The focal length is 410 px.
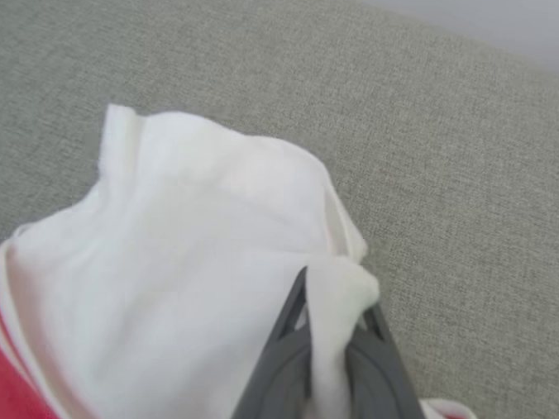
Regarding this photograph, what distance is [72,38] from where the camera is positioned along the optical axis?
19.1 centimetres

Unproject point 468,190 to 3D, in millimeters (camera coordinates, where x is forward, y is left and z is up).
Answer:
(162, -79, 8)

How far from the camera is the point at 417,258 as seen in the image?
0.492ft

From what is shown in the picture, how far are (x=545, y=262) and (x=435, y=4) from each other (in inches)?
11.87

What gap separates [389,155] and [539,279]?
3.07 inches

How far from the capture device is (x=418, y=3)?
369mm

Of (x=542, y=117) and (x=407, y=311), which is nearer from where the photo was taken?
(x=407, y=311)

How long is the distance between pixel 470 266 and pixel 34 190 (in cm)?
16.5

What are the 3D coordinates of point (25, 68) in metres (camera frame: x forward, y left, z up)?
(0.183, 0.106, 0.059)

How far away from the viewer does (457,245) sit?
0.500 feet

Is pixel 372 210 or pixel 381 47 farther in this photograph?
pixel 381 47

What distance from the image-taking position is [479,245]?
153 millimetres

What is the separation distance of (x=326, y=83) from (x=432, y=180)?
0.07 m

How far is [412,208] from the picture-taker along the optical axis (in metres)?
0.16

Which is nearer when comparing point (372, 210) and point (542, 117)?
point (372, 210)

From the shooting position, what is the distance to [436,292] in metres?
0.14

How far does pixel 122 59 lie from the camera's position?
186 mm

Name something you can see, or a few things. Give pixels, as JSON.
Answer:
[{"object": "white sleeve", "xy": [179, 251]}]
